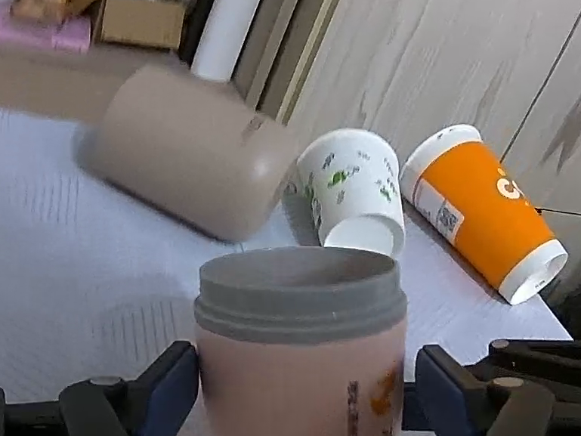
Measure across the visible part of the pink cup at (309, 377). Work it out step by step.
Physical size ≈ 5.1 cm
Edges: (201, 375), (403, 380)
Apparent size = sqrt((403 - 201)^2 + (380 - 375)^2) = 202 px
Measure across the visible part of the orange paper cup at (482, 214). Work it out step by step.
Physical size ≈ 6.9 cm
Edges: (448, 240), (519, 188)
Apparent size = sqrt((519 - 448)^2 + (240 - 188)^2) = 88 px
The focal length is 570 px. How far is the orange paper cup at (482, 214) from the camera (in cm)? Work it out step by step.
Distance = focal length * physical size / apparent size = 570 * 6.9 / 88 = 44.7 cm
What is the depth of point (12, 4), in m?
0.675
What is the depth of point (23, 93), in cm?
58.6
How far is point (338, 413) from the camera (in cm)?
12.6
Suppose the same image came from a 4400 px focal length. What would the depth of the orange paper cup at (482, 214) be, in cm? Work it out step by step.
Distance = focal length * physical size / apparent size = 4400 * 6.9 / 88 = 345.0 cm
